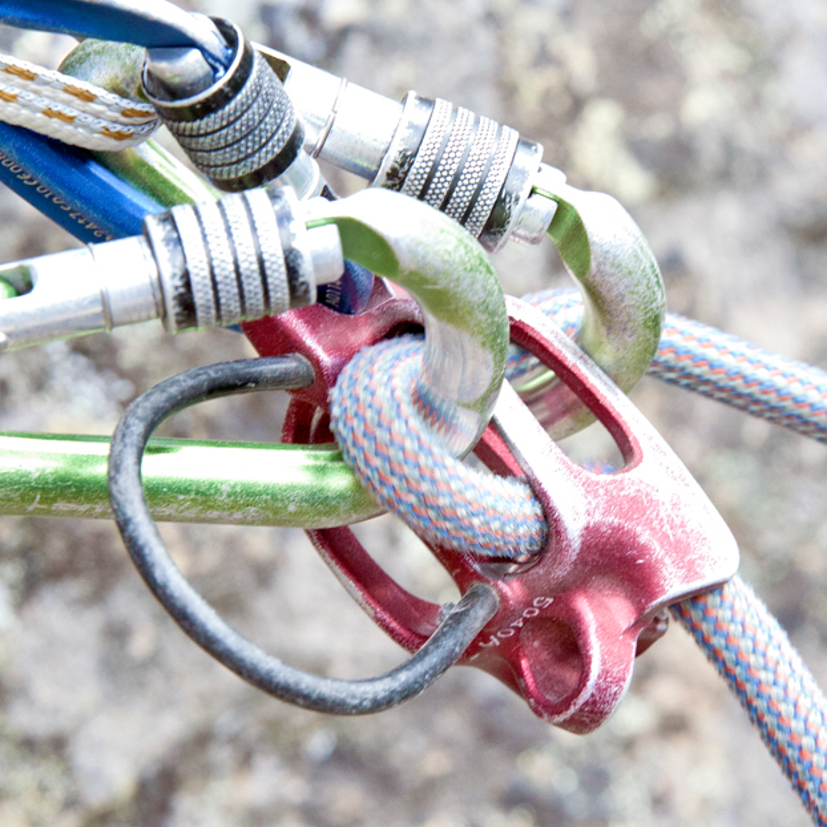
how far is it the steel cable loop located at (204, 612) to the blue carabiner located at (33, 11)
(Unit: inches) Number only.
3.8
how far is it the green locking carabiner located at (170, 466) to the point at (230, 253)
(Unit: inches) Number only.
1.6
how far is it the point at (565, 660) to the point at (251, 107)
(Unit: inches) Number only.
4.2
